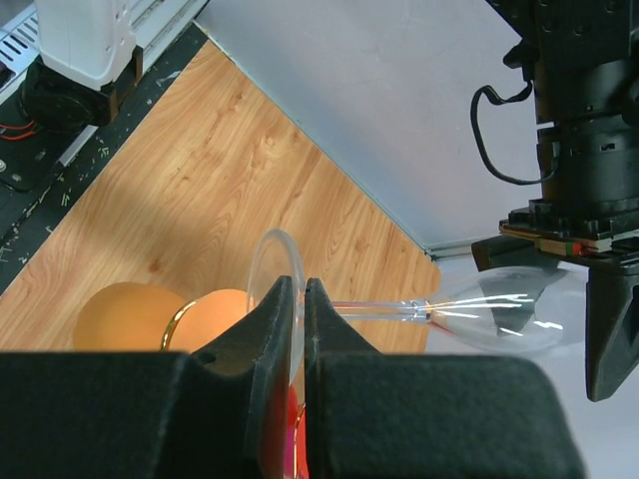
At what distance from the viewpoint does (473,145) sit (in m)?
0.67

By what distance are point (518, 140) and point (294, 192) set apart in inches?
15.03

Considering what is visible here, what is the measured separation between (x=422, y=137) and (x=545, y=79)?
499 millimetres

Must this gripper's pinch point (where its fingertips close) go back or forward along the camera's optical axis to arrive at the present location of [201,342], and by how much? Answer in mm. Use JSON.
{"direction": "forward", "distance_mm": 79}

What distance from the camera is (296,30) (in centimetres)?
60.6

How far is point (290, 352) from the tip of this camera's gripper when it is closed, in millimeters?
40

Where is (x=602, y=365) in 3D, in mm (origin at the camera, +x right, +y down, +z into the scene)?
(153, 69, 206)

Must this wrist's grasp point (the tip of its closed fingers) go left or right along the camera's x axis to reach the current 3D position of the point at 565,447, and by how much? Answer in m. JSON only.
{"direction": "right", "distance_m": 0.026}

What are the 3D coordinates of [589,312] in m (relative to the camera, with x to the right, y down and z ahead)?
(0.146, 0.041, 0.206)

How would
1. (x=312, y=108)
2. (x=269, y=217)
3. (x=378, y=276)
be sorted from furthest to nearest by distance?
(x=378, y=276) > (x=312, y=108) > (x=269, y=217)

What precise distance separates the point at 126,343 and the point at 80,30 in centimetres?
23.3

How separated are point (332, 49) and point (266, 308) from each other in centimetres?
59.5

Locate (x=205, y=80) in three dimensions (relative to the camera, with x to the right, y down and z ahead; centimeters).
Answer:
(-16.9, -23.8, 58.7)

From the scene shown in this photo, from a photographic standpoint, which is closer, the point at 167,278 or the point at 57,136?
the point at 57,136

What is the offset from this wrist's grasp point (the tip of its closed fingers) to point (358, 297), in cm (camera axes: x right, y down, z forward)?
(8.7, 9.6, 58.7)

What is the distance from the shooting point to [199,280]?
530 mm

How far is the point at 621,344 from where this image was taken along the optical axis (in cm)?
20.3

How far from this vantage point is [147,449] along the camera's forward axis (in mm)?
29

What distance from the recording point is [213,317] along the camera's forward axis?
0.23 m

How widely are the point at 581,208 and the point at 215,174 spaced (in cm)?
47.0

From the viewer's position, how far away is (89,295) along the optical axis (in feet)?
1.44

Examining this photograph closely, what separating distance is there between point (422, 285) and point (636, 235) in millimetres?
684

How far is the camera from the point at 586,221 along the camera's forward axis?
0.695 ft

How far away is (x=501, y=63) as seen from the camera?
53.9cm

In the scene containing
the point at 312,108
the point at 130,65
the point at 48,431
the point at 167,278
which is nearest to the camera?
the point at 48,431

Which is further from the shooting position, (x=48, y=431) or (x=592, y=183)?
(x=592, y=183)

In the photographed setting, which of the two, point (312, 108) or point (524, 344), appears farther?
point (312, 108)
